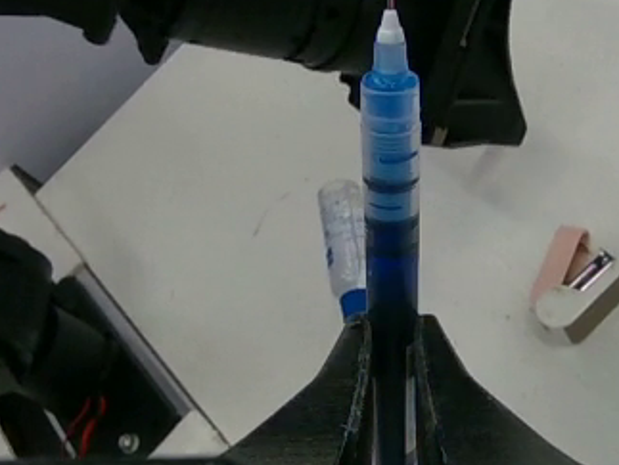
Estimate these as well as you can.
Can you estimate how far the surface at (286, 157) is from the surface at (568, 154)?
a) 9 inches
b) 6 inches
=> a
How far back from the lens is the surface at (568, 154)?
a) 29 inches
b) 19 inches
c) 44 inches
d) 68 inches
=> b
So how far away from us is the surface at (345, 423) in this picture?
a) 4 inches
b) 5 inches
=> a
